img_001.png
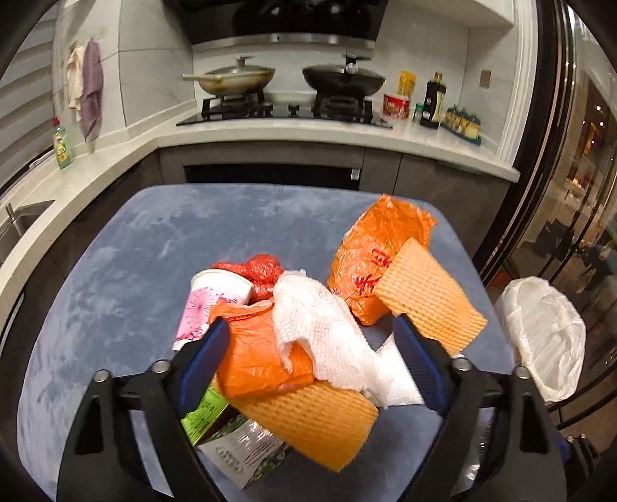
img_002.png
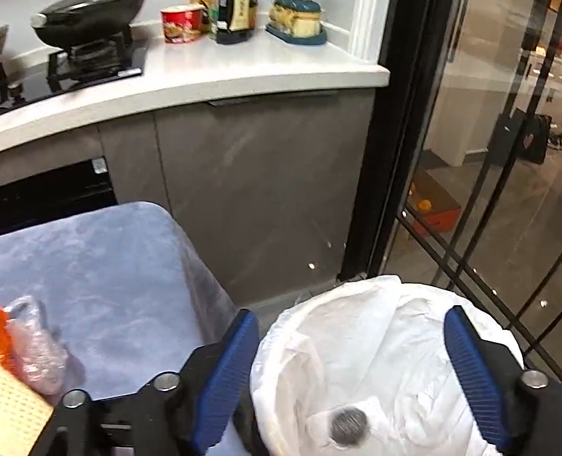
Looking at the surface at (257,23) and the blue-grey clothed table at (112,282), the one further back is the surface at (257,23).
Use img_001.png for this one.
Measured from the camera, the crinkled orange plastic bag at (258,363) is 11.8 centimeters away.
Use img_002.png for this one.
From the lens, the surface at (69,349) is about 27.9 centimeters away.
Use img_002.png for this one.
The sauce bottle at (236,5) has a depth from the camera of 77.0 centimeters.
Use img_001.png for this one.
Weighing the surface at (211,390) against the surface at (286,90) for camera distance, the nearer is the surface at (211,390).
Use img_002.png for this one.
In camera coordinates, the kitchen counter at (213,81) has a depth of 61.7 centimeters.
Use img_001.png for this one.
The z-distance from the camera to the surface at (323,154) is 66.9 centimeters.
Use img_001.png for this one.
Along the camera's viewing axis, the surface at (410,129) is 75.4 centimeters out.
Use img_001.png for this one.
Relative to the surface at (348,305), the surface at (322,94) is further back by 51.1 centimeters.
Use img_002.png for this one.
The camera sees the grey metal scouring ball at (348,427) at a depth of 43.7 centimeters.
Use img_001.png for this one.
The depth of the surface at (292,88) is 98.2 centimeters.
